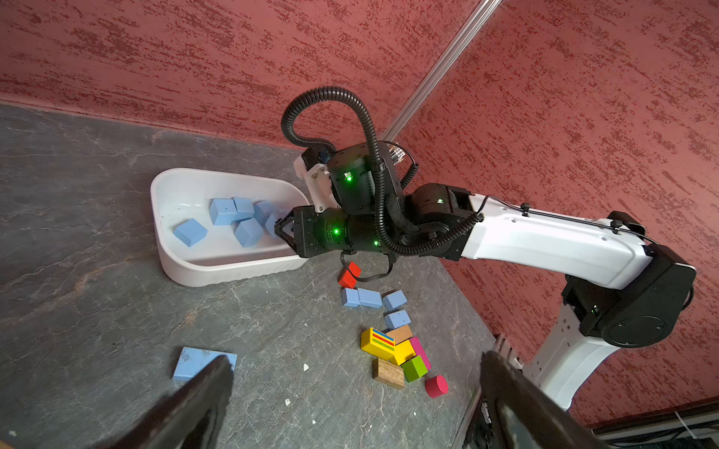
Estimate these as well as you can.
Depth estimate for the surface at (598,97), please. Reply in plain English.
About 24 inches.

So how far is the flat blue brick @ (194,361) from the surface at (606,78)? Reply in plain English.
~38 inches

What depth does the camera see the flat blue brick @ (194,361) at? Reply in plain English.
I'd say 11 inches.

